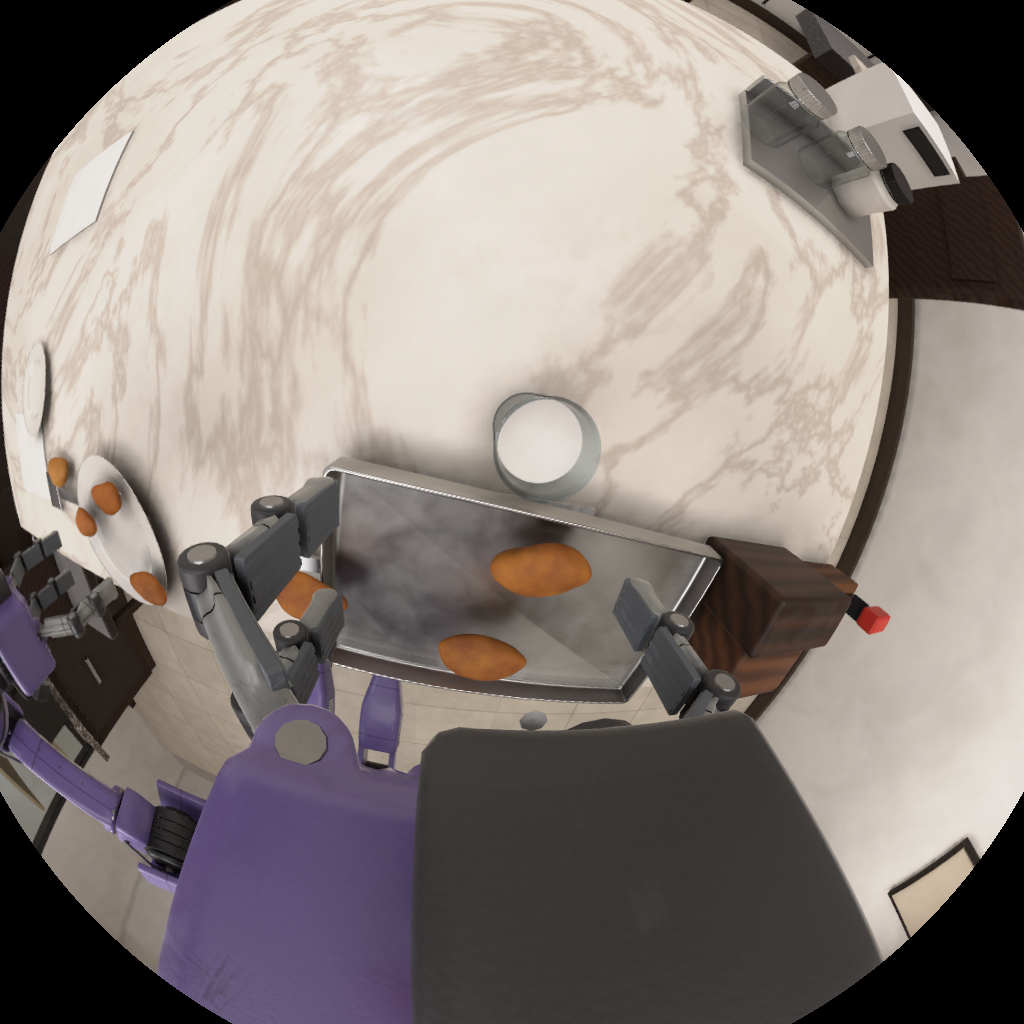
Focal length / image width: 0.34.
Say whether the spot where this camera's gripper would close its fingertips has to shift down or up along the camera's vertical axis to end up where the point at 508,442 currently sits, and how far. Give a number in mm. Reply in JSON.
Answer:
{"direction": "up", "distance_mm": 82}

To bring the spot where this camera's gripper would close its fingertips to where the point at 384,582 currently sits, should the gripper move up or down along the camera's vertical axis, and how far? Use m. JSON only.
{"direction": "down", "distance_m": 0.051}

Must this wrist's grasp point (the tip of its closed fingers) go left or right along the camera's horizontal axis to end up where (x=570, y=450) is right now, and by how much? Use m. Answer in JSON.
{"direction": "right", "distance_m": 0.057}

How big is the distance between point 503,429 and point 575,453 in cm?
5.8

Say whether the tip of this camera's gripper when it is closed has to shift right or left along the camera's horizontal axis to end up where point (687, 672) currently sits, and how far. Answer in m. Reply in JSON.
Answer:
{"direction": "right", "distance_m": 0.072}

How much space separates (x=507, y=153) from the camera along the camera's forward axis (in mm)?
229

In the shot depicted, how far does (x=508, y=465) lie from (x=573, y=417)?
0.200 ft

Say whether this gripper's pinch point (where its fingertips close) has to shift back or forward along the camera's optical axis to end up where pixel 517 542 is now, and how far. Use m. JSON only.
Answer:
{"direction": "forward", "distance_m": 0.218}

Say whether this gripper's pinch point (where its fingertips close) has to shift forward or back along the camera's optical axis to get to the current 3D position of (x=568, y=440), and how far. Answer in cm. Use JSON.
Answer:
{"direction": "forward", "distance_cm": 10.9}

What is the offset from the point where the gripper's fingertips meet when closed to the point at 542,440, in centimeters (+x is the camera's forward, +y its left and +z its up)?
(10.8, -3.5, 8.4)

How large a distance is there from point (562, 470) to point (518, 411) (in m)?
0.057

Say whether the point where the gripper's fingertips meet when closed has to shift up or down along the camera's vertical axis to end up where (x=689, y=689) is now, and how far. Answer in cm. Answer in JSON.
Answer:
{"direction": "down", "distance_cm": 3.0}

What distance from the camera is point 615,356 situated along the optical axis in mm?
325

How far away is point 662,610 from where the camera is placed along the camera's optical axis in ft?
0.437

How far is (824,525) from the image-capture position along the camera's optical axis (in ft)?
1.429

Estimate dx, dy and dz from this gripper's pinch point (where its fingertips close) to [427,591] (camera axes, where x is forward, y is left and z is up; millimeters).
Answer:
(238, 85, -61)

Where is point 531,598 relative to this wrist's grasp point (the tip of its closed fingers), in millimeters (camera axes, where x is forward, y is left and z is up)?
(252, -35, -71)

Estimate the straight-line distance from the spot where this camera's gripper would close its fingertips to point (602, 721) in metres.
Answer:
0.126

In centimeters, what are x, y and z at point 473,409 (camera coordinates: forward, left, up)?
(33.5, 3.8, 10.1)

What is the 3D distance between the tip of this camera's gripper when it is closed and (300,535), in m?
0.079
